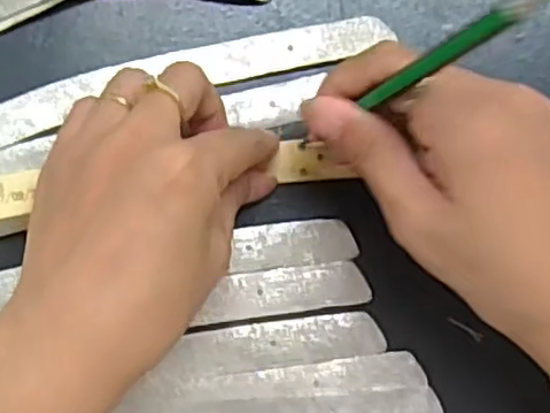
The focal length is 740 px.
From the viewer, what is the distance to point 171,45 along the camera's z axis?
0.326 m

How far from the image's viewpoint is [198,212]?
24.9 cm

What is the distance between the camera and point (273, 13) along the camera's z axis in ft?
1.082

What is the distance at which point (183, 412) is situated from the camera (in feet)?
1.039

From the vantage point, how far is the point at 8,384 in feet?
0.778

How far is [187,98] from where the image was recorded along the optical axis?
0.273 m

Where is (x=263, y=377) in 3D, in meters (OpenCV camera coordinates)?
(-0.007, 0.071, 0.323)

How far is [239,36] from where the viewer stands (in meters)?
0.328

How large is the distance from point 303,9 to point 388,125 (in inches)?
3.51

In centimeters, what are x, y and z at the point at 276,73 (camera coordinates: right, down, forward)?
(0.0, -5.9, 32.7)

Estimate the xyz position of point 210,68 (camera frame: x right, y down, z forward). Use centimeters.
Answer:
(-2.9, -6.1, 32.1)

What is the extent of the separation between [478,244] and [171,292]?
103 millimetres

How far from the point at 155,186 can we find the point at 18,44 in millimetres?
126

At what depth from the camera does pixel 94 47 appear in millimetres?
321

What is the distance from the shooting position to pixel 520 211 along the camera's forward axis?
0.255 metres

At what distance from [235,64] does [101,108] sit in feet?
0.241

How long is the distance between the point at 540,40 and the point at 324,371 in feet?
0.568

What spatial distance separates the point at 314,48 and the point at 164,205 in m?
0.125
